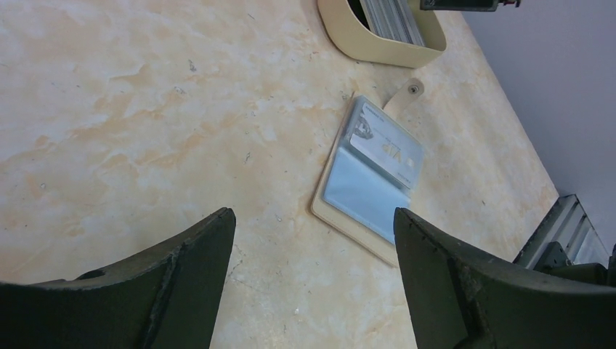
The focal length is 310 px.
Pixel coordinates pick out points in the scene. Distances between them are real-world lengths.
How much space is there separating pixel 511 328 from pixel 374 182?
0.23 metres

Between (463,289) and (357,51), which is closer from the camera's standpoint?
(463,289)

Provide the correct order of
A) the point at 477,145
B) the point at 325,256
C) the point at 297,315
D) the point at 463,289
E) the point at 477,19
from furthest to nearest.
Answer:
the point at 477,19 → the point at 477,145 → the point at 325,256 → the point at 297,315 → the point at 463,289

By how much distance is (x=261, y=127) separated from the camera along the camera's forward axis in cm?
25.7

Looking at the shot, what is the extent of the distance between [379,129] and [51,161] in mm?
257

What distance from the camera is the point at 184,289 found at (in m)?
0.09

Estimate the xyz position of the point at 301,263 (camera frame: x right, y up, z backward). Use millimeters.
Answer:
(-9, -67, -236)

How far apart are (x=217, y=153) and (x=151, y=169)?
0.150ft

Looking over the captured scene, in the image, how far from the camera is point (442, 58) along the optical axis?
1.642 feet

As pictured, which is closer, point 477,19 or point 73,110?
point 73,110

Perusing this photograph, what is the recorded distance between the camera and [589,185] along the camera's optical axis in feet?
2.03

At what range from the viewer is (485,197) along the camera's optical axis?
427 mm

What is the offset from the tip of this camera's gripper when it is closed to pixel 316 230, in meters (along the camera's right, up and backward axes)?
(0.003, -0.025, -0.104)

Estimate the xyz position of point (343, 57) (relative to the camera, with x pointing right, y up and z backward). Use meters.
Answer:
(0.035, 0.132, -0.353)

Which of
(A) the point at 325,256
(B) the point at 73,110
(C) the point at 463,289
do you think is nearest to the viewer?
(C) the point at 463,289

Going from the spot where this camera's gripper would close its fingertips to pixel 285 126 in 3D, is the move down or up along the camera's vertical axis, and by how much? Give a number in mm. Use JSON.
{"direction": "up", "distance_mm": 61}

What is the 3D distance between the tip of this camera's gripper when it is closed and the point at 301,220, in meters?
0.10

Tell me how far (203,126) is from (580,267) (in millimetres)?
470

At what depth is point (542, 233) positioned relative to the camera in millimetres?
491

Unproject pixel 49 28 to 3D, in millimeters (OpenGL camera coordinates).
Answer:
(-164, 90, -193)

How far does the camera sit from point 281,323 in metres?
0.21

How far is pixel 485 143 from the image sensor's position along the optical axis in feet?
1.59

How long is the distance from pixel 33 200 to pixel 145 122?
74 millimetres

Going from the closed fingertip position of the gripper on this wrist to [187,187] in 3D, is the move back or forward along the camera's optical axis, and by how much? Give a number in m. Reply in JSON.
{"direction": "forward", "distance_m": 0.058}

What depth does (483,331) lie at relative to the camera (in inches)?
2.78

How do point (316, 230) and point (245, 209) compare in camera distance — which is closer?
point (245, 209)

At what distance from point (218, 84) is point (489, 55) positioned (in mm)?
648
